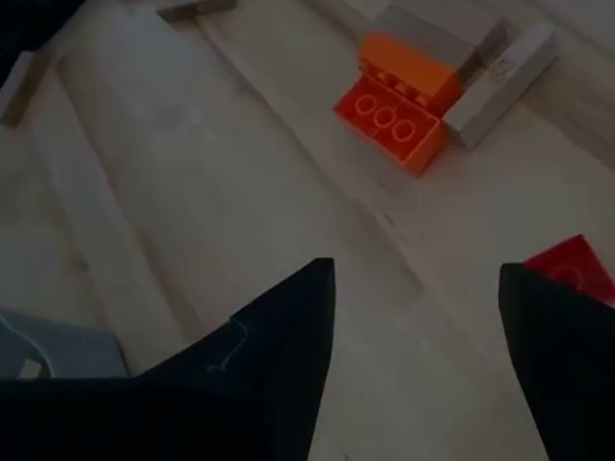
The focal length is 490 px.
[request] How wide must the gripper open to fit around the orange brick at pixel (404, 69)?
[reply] 25 millimetres
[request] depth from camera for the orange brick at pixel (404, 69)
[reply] 277 millimetres
